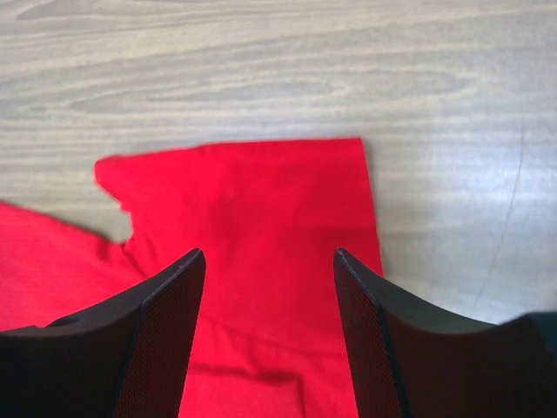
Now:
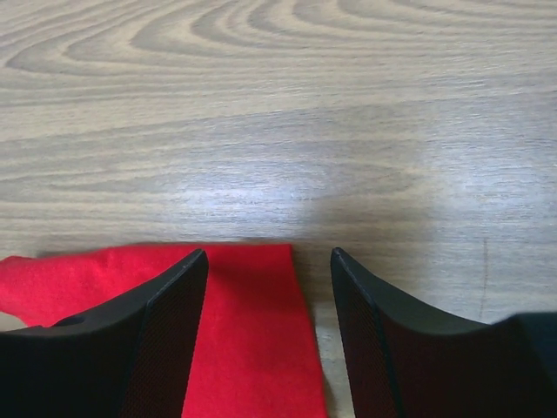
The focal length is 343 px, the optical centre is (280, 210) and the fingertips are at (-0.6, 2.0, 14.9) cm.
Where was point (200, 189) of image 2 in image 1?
[283, 96]
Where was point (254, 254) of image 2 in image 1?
[327, 150]
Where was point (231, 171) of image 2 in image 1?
[311, 80]
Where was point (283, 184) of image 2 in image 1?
[355, 89]
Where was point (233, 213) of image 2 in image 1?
[312, 115]
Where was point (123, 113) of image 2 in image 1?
[218, 34]
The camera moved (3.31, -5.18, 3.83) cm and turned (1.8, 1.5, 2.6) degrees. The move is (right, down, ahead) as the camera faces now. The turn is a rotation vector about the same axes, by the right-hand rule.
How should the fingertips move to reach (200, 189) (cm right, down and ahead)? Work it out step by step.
Same point in image 1: (283, 96)
Lens distortion: small
Corrected for the turn = (283, 96) rotated by (-1.8, -1.5, -2.6) degrees = (269, 108)
Shift in y = 108 − 189 = -81 px
Pixels from centre = 108 − 210 = -102 px
Depth = (focal length × move down − pixels from centre × move ahead) / shift = (343 × (-5.18) − (-102) × 3.83) / (-81) = (-1776.74 − (-390.66)) / (-81) = -1386.08 / (-81) = 17.1 cm
Right of the camera = (x − centre x) × depth / focal length = (200 − 280) × 17.1 / 343 = -4.0 cm
Down from the camera = (y − centre y) × depth / focal length = (189 − 210) × 17.1 / 343 = -1.0 cm
Offset = (right, down, depth) − fingertips = (-4.0, -1.0, 17.1) − (-0.6, 2.0, 14.9) = (-3.4, -3.0, 2.2) cm
If I closed now, would that point be between the fingertips? no
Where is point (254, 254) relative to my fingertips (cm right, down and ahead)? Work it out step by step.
Same point in image 1: (327, 150)
Lens distortion: small
Corrected for the turn = (327, 150) rotated by (-1.8, -1.5, -2.6) degrees = (315, 159)
Shift in y = 159 − 254 = -95 px
Pixels from centre = 159 − 210 = -51 px
Depth = (focal length × move down − pixels from centre × move ahead) / shift = (343 × (-5.18) − (-51) × 3.83) / (-95) = (-1776.74 − (-195.33)) / (-95) = -1581.41 / (-95) = 16.6 cm
Right of the camera = (x − centre x) × depth / focal length = (254 − 280) × 16.6 / 343 = -1.3 cm
Down from the camera = (y − centre y) × depth / focal length = (254 − 210) × 16.6 / 343 = 2.1 cm
Offset = (right, down, depth) − fingertips = (-1.3, 2.1, 16.6) − (-0.6, 2.0, 14.9) = (-0.7, 0.1, 1.7) cm
If I closed now, would that point be between the fingertips? maybe
